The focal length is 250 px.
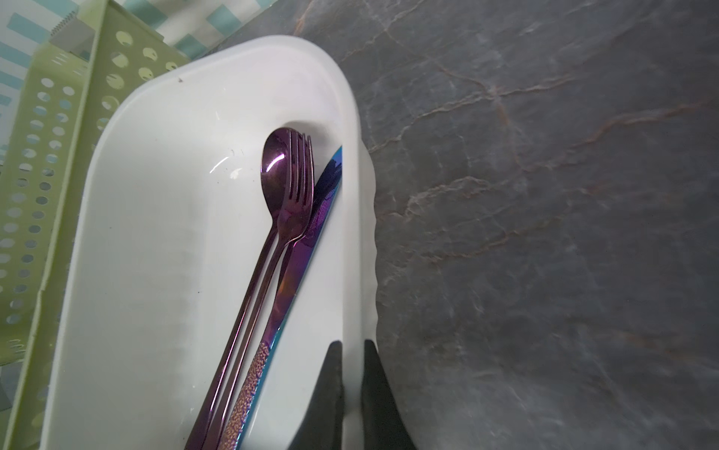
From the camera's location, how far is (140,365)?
151mm

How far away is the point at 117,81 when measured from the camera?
0.174 metres

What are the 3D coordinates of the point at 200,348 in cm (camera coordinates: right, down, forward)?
(-10.2, 8.3, 16.8)

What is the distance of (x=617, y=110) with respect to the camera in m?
0.101

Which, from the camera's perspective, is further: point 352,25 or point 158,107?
point 352,25

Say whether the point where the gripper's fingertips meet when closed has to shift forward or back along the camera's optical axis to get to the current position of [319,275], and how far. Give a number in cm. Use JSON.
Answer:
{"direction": "forward", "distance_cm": 5.0}

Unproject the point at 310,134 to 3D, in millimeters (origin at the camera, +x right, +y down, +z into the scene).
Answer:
(-25, -45, 151)

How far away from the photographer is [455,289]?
12.0cm

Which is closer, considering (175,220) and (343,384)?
(343,384)

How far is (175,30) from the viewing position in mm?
281

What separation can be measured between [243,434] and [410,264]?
13.7 cm

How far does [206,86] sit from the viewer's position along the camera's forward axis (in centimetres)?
13.6

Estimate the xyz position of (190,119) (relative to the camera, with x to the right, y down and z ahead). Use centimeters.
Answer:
(-9.8, -5.4, 15.2)

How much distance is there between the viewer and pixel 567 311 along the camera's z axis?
0.329 ft

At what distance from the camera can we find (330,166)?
147 millimetres

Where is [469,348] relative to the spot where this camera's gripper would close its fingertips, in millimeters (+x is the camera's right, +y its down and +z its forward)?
(54, 6, 19)

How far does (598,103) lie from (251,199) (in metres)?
0.184

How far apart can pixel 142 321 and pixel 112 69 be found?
0.158 metres

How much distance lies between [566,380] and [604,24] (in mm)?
139

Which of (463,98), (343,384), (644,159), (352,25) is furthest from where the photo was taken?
(352,25)

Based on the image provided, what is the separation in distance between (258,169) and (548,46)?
0.551 ft

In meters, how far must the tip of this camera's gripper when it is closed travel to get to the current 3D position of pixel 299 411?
0.075

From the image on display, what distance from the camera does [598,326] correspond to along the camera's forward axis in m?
0.095

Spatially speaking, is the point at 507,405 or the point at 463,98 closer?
the point at 507,405

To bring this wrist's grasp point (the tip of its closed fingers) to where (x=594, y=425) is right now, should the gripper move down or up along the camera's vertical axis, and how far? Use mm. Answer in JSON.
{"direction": "down", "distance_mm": 22}

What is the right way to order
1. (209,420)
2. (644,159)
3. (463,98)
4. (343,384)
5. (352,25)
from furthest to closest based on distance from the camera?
1. (352,25)
2. (209,420)
3. (463,98)
4. (644,159)
5. (343,384)

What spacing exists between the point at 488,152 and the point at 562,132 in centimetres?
2.9
